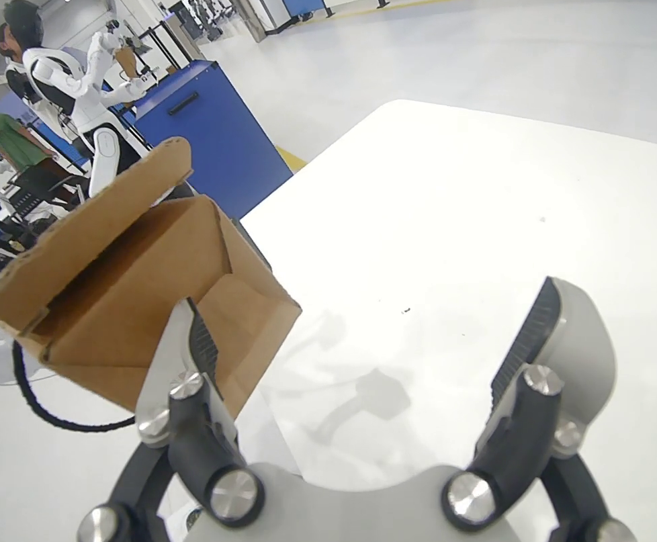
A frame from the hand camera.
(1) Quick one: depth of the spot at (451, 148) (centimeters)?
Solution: 55.7
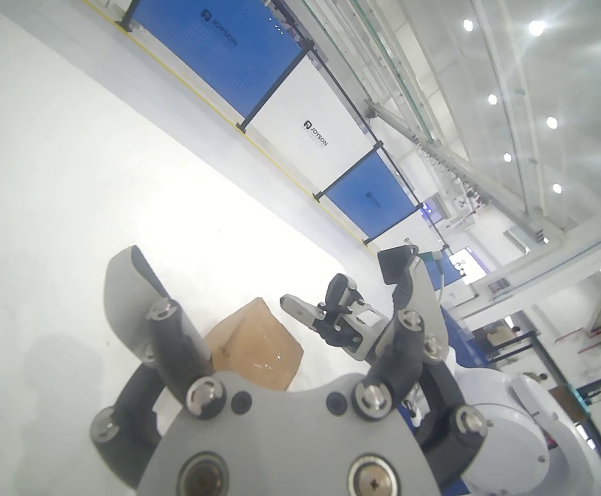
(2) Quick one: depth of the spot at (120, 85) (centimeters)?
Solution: 150.3
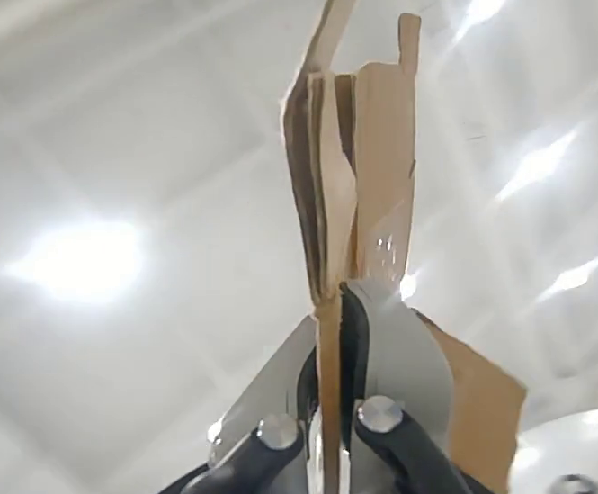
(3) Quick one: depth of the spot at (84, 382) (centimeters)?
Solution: 402.1
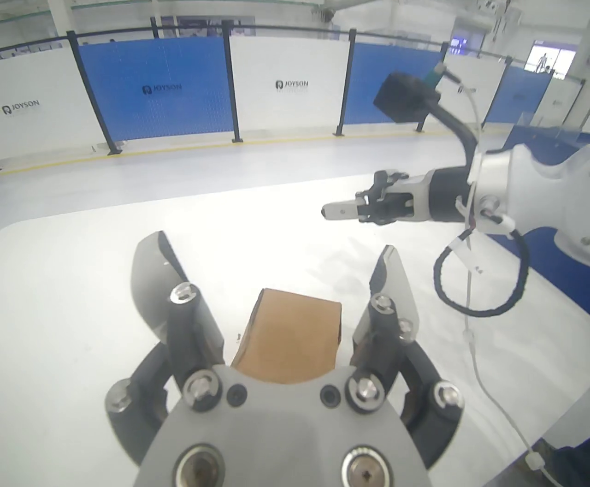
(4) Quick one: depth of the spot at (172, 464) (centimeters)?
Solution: 4.5
